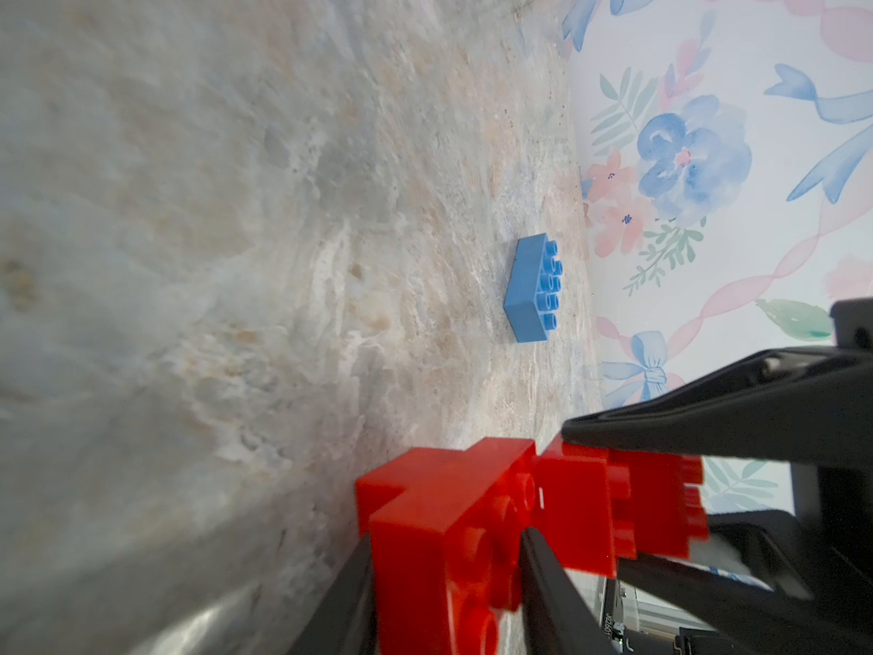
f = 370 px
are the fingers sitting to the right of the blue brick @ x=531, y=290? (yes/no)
no
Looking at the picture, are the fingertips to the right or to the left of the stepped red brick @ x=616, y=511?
left
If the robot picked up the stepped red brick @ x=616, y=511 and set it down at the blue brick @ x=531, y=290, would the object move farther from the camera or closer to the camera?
farther
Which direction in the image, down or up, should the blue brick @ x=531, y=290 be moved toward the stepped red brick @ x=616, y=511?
down
